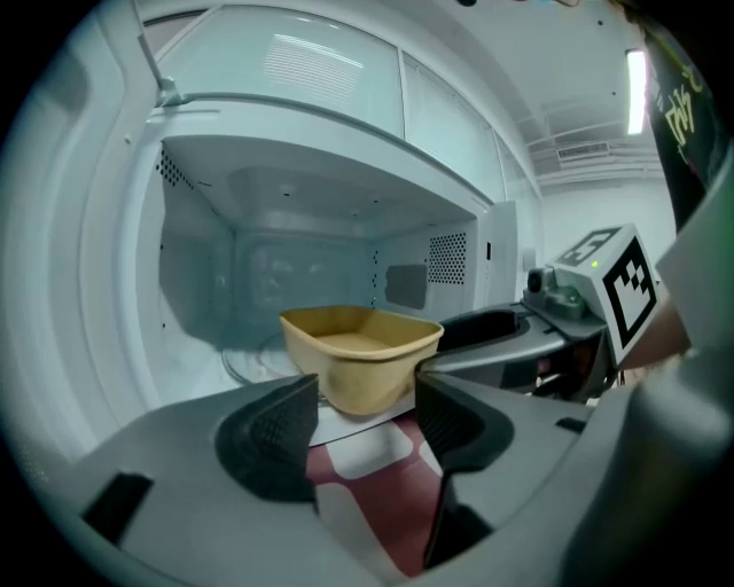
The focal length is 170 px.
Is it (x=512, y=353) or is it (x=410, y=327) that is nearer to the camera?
(x=512, y=353)

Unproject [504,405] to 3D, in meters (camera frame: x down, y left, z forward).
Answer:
(0.040, -0.047, 0.045)

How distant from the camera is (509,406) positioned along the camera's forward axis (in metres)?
0.04

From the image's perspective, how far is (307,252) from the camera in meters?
0.34

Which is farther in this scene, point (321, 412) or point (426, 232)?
point (426, 232)

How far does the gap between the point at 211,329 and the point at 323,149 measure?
0.810ft

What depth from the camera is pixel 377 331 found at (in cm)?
16.9

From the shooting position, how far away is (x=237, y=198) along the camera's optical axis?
0.464 ft

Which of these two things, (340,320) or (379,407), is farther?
(340,320)

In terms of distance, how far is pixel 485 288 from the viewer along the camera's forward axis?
0.19 m

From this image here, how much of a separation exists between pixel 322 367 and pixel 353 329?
143 mm

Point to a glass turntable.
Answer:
(247, 366)

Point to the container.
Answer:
(360, 350)

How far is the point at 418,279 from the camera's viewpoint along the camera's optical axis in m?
0.26

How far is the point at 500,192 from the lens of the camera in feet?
3.46

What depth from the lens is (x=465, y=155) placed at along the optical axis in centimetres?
79.3

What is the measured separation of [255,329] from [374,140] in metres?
0.31

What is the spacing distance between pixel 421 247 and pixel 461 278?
8.4cm

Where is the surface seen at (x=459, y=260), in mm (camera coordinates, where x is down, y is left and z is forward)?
(-40, -111, 198)
